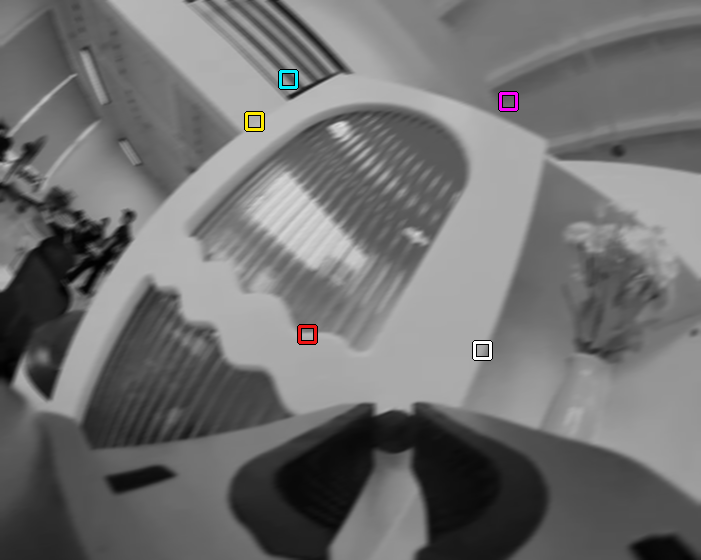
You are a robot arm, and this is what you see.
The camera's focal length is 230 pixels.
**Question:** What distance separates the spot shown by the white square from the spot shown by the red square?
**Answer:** 0.101 meters

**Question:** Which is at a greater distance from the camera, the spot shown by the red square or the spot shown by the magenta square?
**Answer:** the spot shown by the magenta square

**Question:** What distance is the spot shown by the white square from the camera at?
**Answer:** 0.117 meters

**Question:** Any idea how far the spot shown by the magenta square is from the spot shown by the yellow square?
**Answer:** 4.169 meters

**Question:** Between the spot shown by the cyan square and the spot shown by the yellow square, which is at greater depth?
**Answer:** the spot shown by the cyan square

